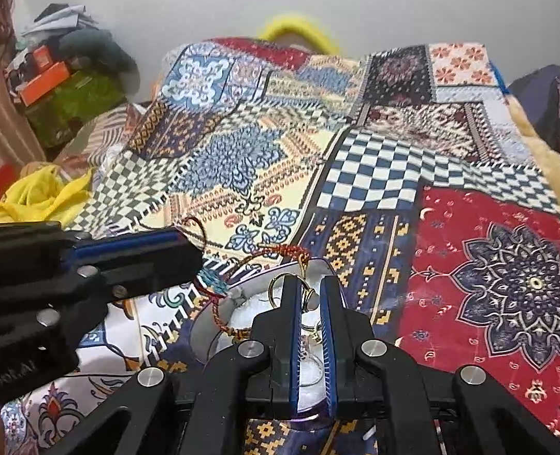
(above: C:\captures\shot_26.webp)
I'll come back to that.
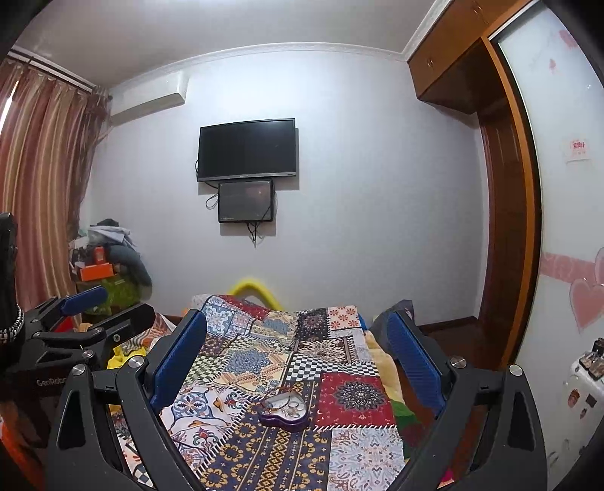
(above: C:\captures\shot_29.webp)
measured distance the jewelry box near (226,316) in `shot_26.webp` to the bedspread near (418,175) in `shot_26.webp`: 8.1 inches
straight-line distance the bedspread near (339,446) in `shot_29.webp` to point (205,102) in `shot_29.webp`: 85.4 inches
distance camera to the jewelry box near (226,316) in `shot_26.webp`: 7.7 inches
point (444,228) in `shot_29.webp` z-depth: 64.3 inches
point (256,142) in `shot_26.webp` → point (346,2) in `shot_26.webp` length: 43.5 inches
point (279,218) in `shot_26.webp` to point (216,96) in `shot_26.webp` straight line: 15.4 inches
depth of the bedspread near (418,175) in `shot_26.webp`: 10.7 inches
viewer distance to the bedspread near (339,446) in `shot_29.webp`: 11.1 inches
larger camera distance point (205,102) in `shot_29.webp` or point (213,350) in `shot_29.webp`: Point (205,102) in `shot_29.webp`
